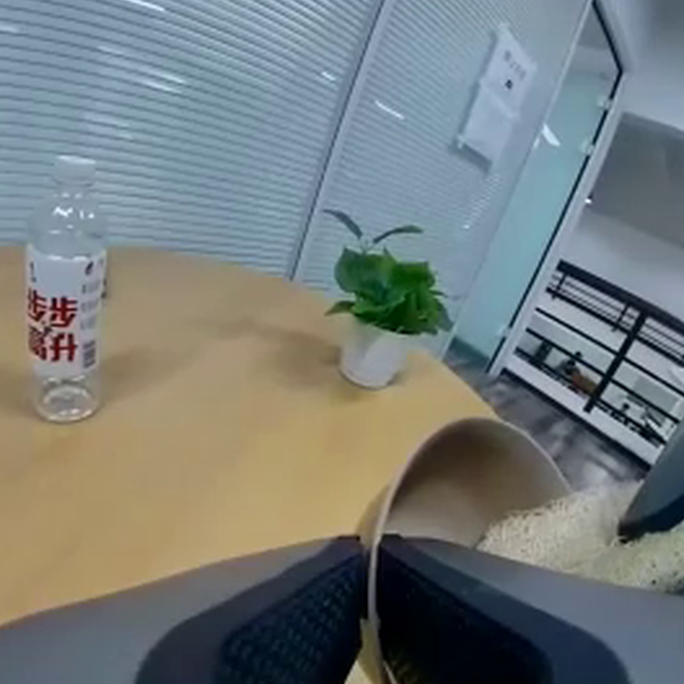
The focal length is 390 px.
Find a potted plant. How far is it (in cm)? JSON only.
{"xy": [397, 304], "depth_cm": 49.3}
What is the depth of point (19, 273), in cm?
48.5
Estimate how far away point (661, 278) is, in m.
3.032
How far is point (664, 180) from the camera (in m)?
2.791
